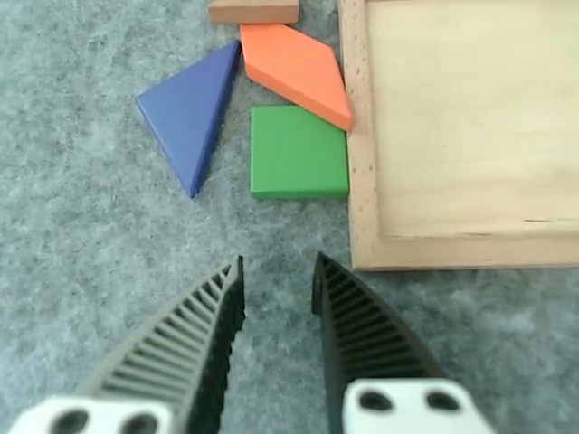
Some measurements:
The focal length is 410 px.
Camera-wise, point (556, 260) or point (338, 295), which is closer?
point (338, 295)
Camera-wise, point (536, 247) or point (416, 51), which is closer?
point (536, 247)
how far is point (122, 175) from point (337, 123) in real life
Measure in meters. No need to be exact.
0.08 m
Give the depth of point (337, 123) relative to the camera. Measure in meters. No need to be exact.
0.14 m
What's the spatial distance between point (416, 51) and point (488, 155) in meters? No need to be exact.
0.05 m
